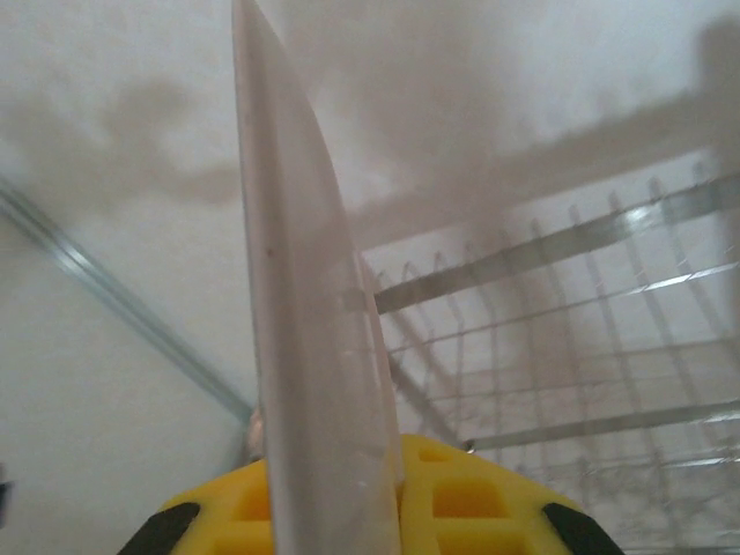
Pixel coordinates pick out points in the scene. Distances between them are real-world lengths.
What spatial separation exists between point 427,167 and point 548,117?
0.410ft

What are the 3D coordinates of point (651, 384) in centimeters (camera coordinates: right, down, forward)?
(38.2, 14.0, 61.2)

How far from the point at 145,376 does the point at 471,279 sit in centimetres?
70.0

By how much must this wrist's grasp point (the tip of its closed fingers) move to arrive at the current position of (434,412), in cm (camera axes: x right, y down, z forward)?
(8.1, 12.9, 48.1)

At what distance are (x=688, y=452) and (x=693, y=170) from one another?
1.091 ft

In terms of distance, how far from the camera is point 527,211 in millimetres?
484

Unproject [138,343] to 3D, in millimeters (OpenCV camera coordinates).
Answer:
(-440, 119, 860)

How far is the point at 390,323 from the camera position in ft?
2.227

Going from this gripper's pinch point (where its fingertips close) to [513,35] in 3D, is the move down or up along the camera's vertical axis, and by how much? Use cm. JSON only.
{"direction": "up", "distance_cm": 23.8}

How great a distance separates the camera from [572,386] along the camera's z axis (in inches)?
26.45

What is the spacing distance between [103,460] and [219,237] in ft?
1.484

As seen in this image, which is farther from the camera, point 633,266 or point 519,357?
point 519,357

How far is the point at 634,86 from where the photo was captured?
1.236 feet

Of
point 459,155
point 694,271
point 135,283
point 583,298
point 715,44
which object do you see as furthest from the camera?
point 135,283

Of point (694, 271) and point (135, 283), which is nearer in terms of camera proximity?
point (694, 271)

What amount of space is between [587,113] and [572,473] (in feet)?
1.443

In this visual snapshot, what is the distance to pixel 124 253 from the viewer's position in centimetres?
74.3

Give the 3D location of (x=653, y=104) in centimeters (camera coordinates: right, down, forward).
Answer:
(24.1, -15.0, 38.3)

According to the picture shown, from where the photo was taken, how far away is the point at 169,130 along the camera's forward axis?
52.8cm

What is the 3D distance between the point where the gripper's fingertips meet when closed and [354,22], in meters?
0.397

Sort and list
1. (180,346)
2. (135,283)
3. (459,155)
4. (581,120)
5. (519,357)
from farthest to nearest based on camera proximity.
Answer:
1. (180,346)
2. (135,283)
3. (519,357)
4. (459,155)
5. (581,120)

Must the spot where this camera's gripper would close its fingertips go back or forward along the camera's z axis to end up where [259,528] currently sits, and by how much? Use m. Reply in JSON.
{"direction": "back", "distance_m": 0.034}

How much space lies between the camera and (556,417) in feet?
2.131

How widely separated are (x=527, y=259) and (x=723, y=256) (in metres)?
0.237

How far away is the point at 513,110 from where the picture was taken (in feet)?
1.357

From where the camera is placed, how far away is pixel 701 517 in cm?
48.2
